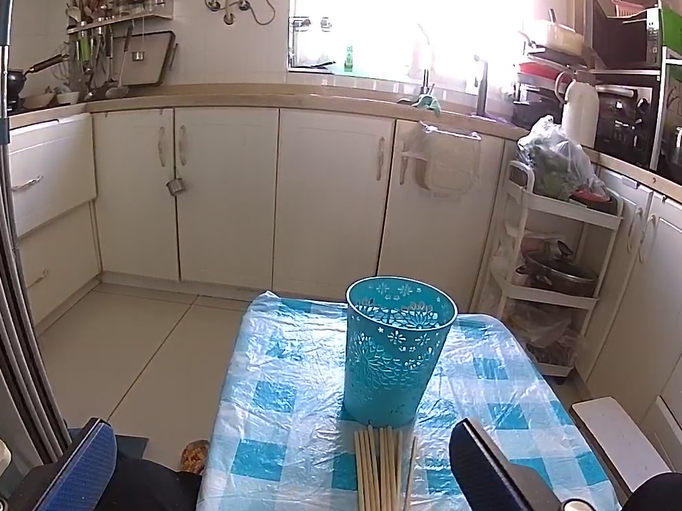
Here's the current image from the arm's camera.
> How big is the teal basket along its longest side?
Approximately 7.5 inches
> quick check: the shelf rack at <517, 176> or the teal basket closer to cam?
The teal basket
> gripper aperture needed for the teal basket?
Approximately 4.3 inches
